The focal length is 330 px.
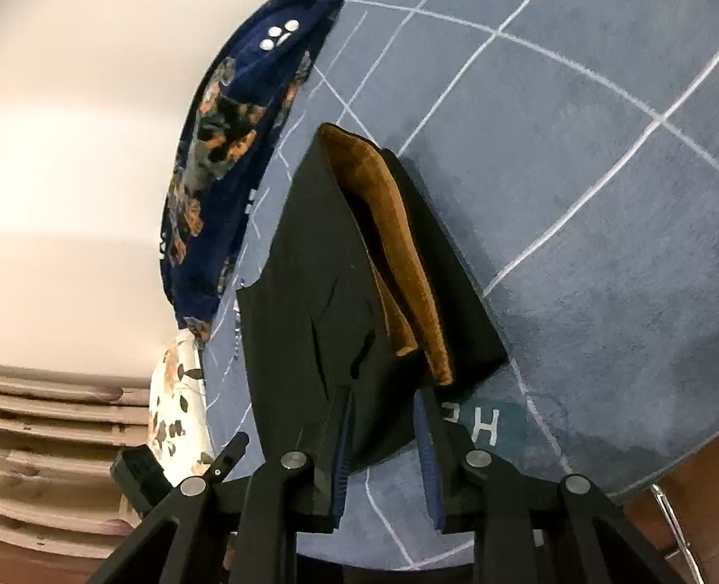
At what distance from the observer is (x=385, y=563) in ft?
0.52

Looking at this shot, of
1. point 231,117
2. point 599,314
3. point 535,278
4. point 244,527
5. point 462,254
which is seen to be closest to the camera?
point 244,527

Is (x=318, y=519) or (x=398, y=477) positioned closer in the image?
(x=318, y=519)

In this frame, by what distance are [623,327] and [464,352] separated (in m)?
0.07

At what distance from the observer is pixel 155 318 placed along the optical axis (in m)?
0.91

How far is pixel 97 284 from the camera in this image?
73.7 cm

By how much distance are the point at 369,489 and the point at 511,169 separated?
0.20 metres

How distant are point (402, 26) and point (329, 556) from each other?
45.9 cm

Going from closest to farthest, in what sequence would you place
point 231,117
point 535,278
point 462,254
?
1. point 535,278
2. point 462,254
3. point 231,117

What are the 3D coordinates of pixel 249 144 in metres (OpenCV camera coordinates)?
(-0.162, -0.215, 0.435)

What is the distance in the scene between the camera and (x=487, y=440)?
132 millimetres

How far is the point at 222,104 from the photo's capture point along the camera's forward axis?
1.326 ft

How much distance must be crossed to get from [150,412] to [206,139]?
0.93 meters

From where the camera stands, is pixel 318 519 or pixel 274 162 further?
pixel 274 162

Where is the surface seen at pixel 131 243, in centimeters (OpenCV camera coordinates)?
(-57.7, -13.0, 69.5)

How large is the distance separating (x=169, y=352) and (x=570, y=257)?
1.10m

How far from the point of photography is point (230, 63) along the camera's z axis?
0.40 meters

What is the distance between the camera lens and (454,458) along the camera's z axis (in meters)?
0.07

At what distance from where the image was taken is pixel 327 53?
37.1cm

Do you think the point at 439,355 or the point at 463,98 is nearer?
the point at 439,355

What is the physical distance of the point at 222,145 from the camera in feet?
1.44

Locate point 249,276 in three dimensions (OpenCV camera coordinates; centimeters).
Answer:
(-16.5, -2.5, 48.4)

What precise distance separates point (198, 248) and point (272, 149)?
0.23 meters
